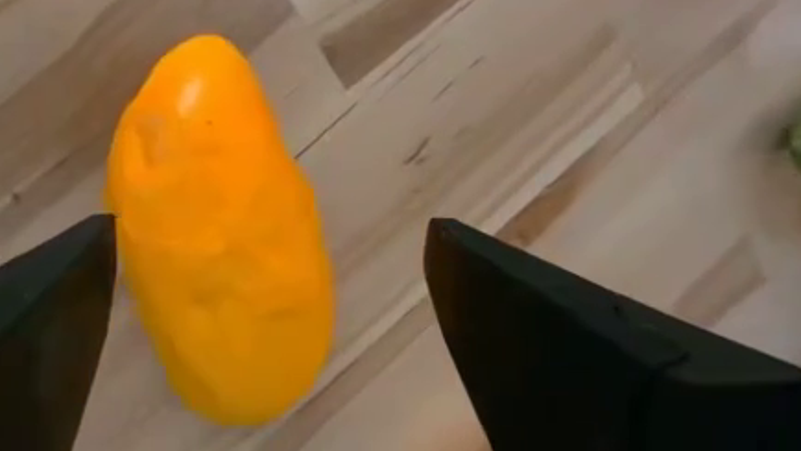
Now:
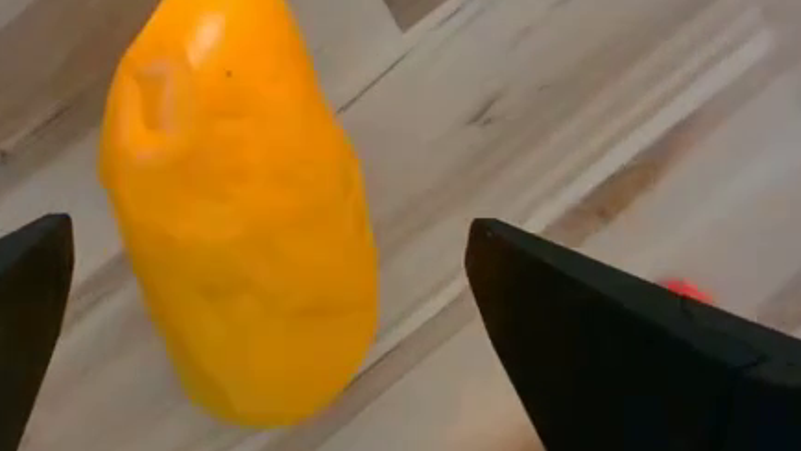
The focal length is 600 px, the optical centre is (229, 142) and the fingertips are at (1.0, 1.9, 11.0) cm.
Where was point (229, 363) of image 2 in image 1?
[218, 357]
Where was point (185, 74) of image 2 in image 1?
[175, 124]
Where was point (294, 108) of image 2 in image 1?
[261, 148]
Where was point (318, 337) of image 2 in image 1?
[287, 336]
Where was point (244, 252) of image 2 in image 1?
[225, 263]
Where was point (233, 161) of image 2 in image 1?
[214, 190]
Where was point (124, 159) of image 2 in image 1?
[126, 192]
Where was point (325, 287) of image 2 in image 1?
[292, 293]
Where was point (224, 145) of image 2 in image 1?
[207, 177]
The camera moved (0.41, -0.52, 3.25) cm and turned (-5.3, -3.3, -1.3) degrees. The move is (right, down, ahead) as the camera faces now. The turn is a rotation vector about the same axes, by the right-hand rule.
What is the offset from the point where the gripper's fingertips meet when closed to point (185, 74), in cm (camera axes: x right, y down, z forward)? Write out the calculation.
In image 1: (175, 124)
Lens distortion: small
Corrected for the turn = (175, 124) rotated by (5.3, 3.3, 1.3) degrees = (211, 67)
Parallax in x = 211 − 185 = 26 px
Pixels from centre = 211 − 229 = -18 px
Depth = (focal length × move right − pixels from centre × move ahead) / parallax = (600 × 0.41 − (-18) × 3.25) / 26 = (246 − (-58.5)) / 26 = 304.5 / 26 = 11.7 cm
Right of the camera = (x − centre x) × depth / focal length = (185 − 229) × 11.7 / 600 = -0.9 cm
Down from the camera = (y − centre y) × depth / focal length = (74 − 142) × 11.7 / 600 = -1.3 cm
Offset = (right, down, depth) − fingertips = (-0.9, -1.3, 11.7) − (1.0, 1.9, 11.0) = (-1.9, -3.2, 0.7) cm
Between the fingers? no
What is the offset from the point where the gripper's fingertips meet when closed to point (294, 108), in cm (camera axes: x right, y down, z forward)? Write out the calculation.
In image 1: (261, 148)
Lens distortion: small, but the point shifts too little to triangulate reliably
Depth ≈ 12.3 cm
Right of the camera = (x − centre x) × depth / focal length = (294 − 229) × 12.3 / 600 = 1.3 cm
Down from the camera = (y − centre y) × depth / focal length = (108 − 142) × 12.3 / 600 = -0.7 cm
Offset = (right, down, depth) − fingertips = (1.3, -0.7, 12.3) − (1.0, 1.9, 11.0) = (0.3, -2.6, 1.3) cm
Between the fingers? no
